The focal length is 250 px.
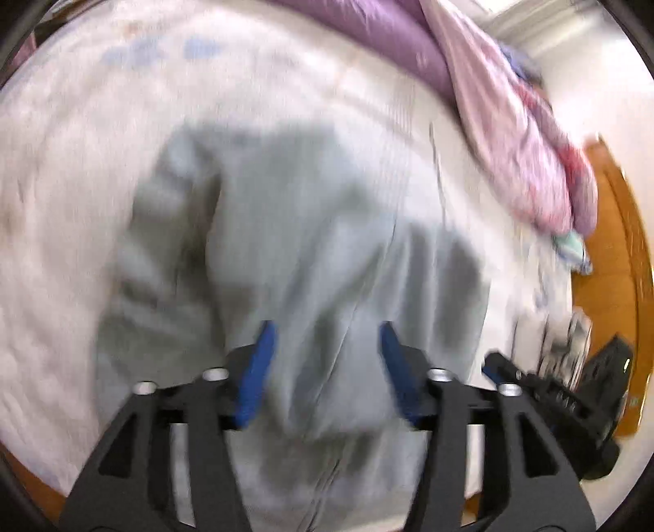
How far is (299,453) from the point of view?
0.192m

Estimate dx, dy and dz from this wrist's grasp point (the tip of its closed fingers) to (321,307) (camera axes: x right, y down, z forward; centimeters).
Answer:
(-0.4, 0.6, 9.1)

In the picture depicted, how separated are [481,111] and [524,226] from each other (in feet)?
1.153

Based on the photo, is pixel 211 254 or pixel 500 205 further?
pixel 500 205

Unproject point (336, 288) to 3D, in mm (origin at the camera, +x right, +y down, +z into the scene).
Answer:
(9, 23, 230)

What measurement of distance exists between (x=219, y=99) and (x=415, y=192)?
0.281m

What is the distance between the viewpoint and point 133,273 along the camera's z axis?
0.523ft

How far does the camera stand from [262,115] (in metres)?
0.243

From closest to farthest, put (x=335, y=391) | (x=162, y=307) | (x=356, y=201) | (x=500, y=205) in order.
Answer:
(x=162, y=307)
(x=335, y=391)
(x=356, y=201)
(x=500, y=205)

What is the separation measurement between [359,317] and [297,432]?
0.427 ft

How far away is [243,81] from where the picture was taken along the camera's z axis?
0.240 meters

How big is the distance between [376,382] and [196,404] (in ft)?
0.686

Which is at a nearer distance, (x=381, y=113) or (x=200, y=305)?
(x=200, y=305)

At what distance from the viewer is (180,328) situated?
17.2cm

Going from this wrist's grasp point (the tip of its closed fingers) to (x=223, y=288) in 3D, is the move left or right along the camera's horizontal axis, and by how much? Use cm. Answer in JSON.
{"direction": "left", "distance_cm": 8.0}

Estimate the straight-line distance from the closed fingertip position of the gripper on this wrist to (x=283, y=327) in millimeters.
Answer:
83

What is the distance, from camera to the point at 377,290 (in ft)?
0.838

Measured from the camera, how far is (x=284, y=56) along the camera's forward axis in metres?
0.278

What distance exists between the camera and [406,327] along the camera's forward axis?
0.872 feet

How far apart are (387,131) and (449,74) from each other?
13.23 inches

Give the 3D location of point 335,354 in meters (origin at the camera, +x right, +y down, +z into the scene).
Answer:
(0.009, 0.084, 0.220)

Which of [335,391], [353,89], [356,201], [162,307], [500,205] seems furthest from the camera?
[500,205]

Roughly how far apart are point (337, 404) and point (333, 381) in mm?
27

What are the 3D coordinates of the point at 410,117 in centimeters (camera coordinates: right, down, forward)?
(15.0, -25.7, 37.1)

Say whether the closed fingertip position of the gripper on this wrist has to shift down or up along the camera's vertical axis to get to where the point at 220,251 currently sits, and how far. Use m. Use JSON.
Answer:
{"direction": "up", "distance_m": 0.043}

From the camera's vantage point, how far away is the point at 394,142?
32.9 cm

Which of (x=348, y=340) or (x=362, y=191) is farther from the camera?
(x=362, y=191)
